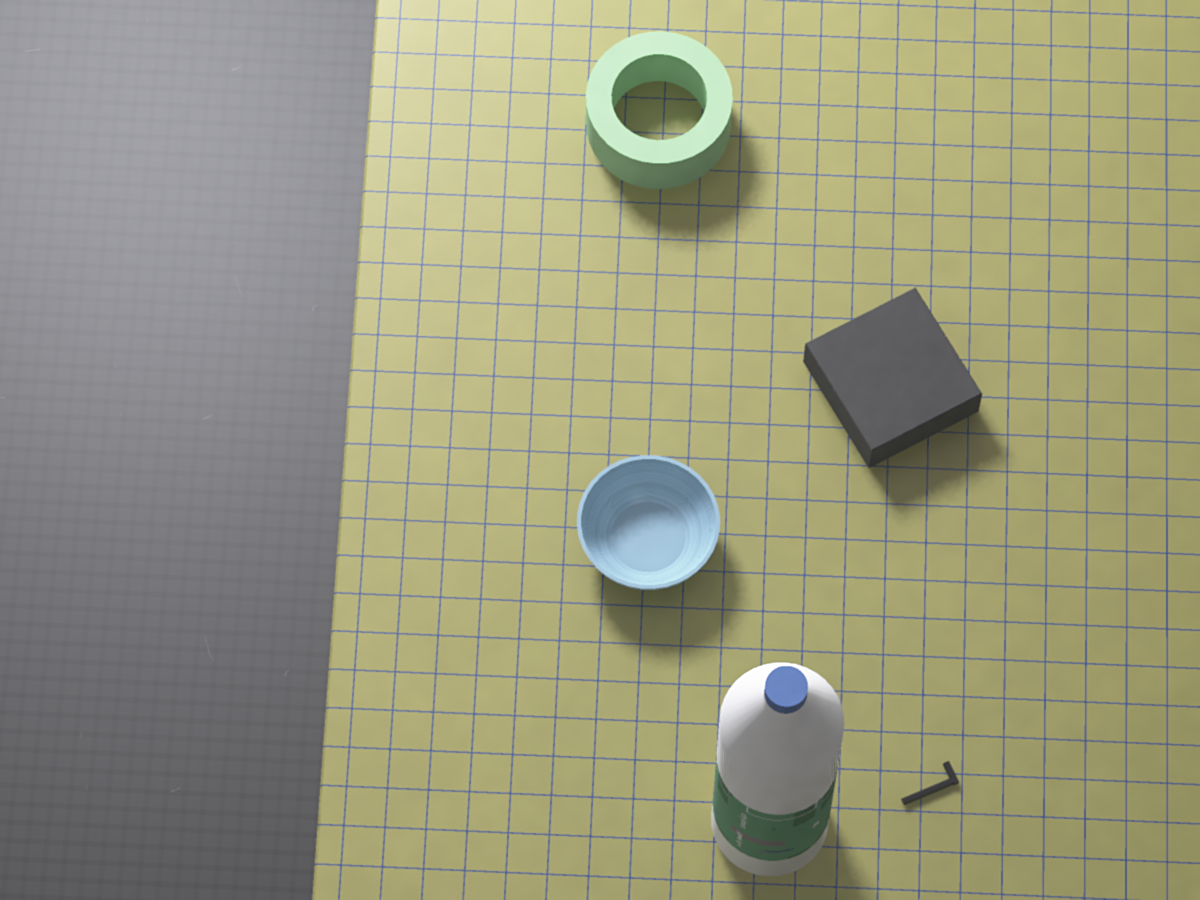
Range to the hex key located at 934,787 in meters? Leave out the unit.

3.42

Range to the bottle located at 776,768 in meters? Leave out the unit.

3.17

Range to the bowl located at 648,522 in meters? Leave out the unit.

3.50

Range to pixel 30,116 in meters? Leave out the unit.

4.33

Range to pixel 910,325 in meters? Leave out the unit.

3.52

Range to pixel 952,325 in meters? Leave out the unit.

3.56

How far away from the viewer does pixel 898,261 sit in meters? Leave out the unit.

3.58

